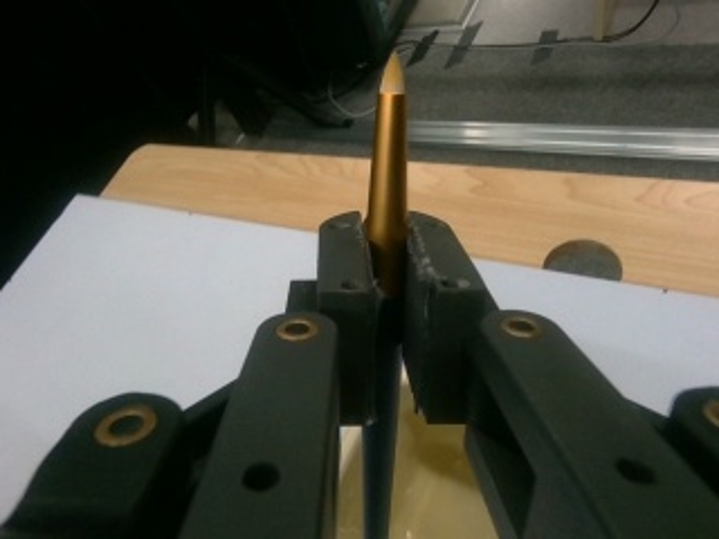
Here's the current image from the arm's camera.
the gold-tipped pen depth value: 105 millimeters
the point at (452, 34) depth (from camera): 1634 millimeters
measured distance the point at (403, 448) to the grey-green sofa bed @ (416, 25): Grey-green sofa bed not found
